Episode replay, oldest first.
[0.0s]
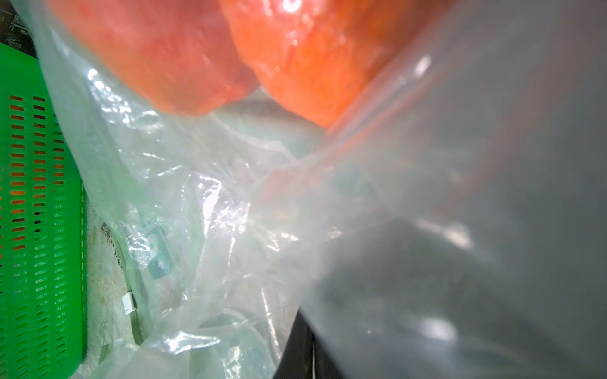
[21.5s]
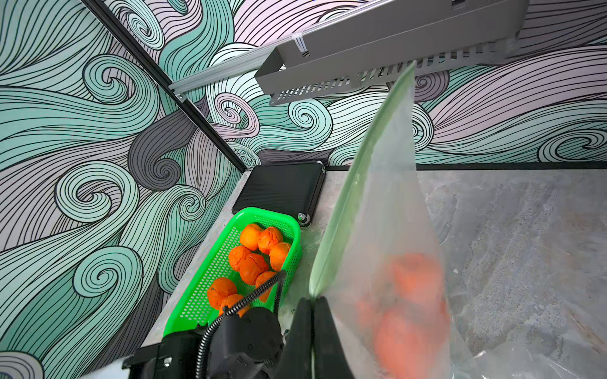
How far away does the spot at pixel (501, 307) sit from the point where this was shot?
approx. 38 centimeters
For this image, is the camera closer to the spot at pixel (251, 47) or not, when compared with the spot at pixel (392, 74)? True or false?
false
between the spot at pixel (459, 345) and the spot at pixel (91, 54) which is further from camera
the spot at pixel (91, 54)
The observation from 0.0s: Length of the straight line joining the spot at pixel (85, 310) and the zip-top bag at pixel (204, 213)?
approx. 22 centimeters
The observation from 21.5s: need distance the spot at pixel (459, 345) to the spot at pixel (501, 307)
approx. 10 centimeters
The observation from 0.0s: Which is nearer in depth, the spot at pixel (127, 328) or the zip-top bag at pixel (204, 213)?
the zip-top bag at pixel (204, 213)
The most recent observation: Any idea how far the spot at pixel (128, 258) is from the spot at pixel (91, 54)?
approx. 52 centimeters
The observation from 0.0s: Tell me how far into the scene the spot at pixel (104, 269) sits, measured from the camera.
approx. 20 centimeters
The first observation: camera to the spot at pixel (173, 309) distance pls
approx. 15 centimeters
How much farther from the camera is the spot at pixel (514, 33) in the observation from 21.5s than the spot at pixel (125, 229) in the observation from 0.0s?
10 centimeters
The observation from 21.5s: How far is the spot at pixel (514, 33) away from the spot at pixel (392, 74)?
approx. 15 centimeters
